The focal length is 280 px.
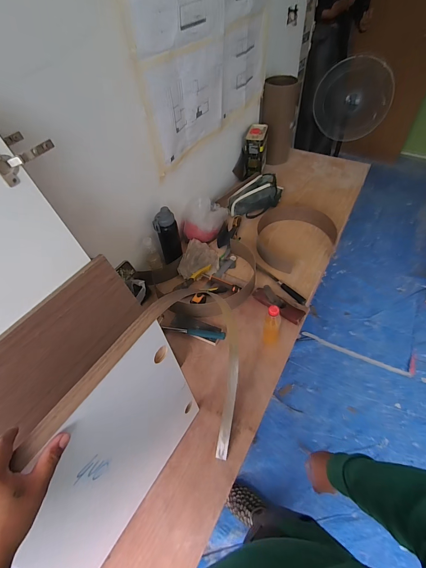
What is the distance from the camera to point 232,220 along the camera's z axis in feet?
4.206

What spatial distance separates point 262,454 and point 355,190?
131.6 cm

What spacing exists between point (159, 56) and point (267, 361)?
930 millimetres

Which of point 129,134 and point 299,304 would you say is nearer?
point 129,134

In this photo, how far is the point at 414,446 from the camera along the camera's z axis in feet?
4.001

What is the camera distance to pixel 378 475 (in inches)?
16.10

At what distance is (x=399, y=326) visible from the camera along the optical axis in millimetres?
1544

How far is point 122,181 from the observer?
840 millimetres

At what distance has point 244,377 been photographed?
864 mm

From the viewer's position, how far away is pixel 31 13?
0.526 metres

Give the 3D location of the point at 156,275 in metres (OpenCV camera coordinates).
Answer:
(-0.219, -0.035, 1.093)

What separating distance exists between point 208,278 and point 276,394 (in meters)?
0.749

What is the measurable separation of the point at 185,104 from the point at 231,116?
0.350 m

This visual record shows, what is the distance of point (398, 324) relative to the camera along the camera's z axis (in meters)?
1.554

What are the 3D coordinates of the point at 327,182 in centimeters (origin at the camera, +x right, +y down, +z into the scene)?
(61.2, -54.7, 147.6)

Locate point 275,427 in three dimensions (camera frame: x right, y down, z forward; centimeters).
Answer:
(29.0, 66.3, 133.0)

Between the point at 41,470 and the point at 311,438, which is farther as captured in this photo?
the point at 311,438

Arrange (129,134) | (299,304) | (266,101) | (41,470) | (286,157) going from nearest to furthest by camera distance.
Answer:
(41,470) < (129,134) < (299,304) < (266,101) < (286,157)

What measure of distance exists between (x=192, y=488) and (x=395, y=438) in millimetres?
1022

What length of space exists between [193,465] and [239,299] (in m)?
0.513

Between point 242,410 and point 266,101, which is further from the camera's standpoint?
point 266,101

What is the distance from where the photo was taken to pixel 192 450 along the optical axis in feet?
2.462

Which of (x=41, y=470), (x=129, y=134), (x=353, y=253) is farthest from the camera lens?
(x=353, y=253)
